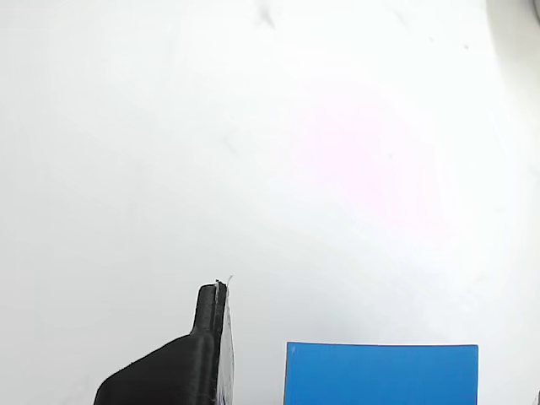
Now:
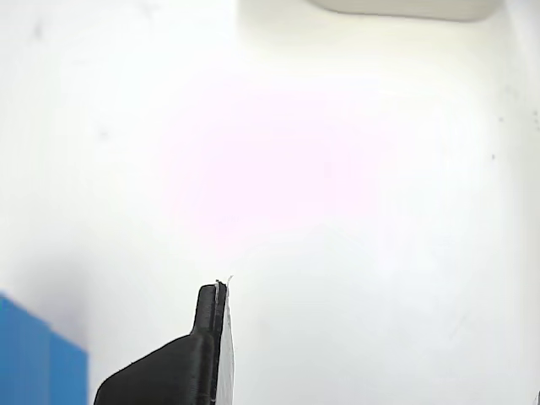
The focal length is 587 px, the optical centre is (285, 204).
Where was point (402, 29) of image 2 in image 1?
out of view
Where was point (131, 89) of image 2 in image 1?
[391, 112]
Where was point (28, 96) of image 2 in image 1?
[260, 98]
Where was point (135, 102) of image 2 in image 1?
[399, 128]
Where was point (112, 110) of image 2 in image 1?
[375, 132]
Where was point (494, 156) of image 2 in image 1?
out of view
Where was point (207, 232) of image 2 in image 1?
[489, 273]
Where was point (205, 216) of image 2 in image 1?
[486, 257]
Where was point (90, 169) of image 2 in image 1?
[361, 196]
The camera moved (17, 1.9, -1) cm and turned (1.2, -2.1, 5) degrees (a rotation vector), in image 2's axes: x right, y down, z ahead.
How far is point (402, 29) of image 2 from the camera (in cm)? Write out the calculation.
Match in image 1: out of view, so can't triangulate
Estimated depth ≈ 36.6 cm
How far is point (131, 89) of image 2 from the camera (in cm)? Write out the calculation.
Match in image 1: (391, 112)
Lens distortion: too large to triangulate
Estimated depth ≈ 35.5 cm
